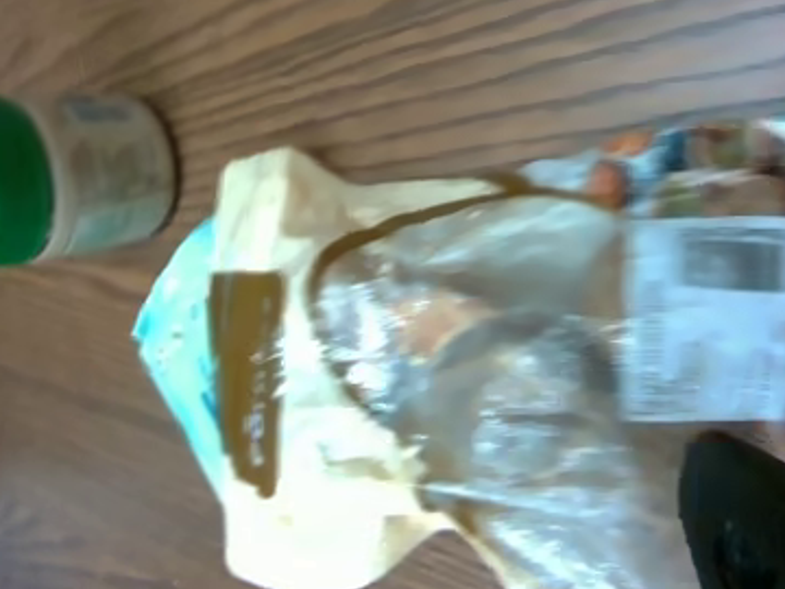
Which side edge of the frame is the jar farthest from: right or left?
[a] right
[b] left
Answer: [a] right
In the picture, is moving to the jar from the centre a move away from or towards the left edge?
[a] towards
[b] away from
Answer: [a] towards
